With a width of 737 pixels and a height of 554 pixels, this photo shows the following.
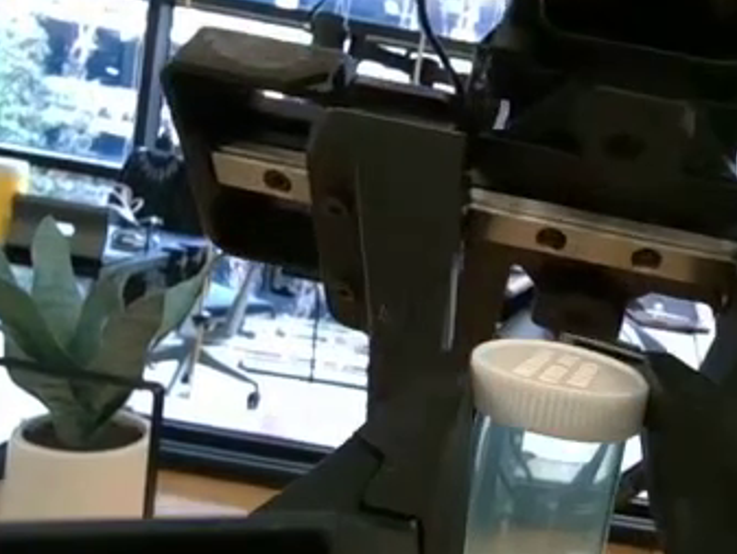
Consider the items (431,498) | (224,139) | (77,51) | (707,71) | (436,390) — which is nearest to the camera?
(431,498)

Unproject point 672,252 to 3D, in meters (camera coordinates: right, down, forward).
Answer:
(0.059, -0.005, 0.131)

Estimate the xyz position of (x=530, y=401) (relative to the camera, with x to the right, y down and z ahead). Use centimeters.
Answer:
(2.1, 1.6, 9.0)

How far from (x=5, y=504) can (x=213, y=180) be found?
513 mm

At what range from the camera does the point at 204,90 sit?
14.1 cm

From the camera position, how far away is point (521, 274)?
0.15 meters

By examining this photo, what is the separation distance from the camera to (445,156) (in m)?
0.12

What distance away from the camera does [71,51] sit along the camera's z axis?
3203 millimetres

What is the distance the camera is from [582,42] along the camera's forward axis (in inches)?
5.00

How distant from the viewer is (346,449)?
0.07m

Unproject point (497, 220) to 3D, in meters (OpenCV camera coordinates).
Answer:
(0.025, -0.011, 0.134)

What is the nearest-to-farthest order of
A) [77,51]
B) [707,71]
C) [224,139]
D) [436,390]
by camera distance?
1. [436,390]
2. [707,71]
3. [224,139]
4. [77,51]

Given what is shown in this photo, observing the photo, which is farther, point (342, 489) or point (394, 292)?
point (394, 292)

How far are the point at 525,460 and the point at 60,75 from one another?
11.466 ft

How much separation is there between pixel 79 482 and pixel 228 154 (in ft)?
1.55

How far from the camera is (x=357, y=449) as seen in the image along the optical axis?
7.4cm

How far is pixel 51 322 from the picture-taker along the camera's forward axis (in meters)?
0.53

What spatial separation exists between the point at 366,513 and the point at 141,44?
11.100 ft

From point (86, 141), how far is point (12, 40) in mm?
509

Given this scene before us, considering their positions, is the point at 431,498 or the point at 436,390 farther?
the point at 436,390

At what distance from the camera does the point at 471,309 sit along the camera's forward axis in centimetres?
13.6

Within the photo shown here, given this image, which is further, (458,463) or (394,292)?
(394,292)
